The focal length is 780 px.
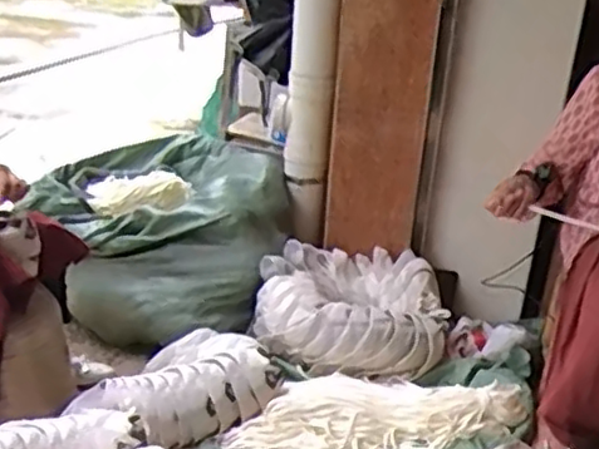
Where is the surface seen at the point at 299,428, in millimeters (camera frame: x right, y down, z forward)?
(-1, 399, 1501)

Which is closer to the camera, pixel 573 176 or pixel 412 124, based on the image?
pixel 573 176

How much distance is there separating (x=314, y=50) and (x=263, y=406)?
832mm

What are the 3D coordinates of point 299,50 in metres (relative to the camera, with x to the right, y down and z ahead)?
(0.003, -0.401, 1.878)

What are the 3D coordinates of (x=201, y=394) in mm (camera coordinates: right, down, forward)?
(-196, 340, 1550)

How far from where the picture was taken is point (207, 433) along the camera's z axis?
1.562 m

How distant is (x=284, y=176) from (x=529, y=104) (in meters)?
0.635

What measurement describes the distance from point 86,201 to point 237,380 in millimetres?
821

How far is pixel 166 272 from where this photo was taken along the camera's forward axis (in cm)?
195.2

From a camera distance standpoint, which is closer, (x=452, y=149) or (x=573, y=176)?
(x=573, y=176)

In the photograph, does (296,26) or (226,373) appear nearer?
(226,373)

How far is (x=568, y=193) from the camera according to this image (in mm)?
1656

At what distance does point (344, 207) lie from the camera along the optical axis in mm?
2004

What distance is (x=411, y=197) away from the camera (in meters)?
1.914

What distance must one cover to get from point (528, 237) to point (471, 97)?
36.1 cm

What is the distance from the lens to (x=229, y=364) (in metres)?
1.550

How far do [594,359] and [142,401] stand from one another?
34.22 inches

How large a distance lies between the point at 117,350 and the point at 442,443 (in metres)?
0.933

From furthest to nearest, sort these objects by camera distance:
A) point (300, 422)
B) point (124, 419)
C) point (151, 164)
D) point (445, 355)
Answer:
point (151, 164) > point (445, 355) > point (300, 422) > point (124, 419)

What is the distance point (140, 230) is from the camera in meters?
1.965

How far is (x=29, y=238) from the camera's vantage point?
1591 mm

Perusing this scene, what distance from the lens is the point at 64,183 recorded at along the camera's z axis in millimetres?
2235

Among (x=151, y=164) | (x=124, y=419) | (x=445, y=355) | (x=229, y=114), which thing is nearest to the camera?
(x=124, y=419)
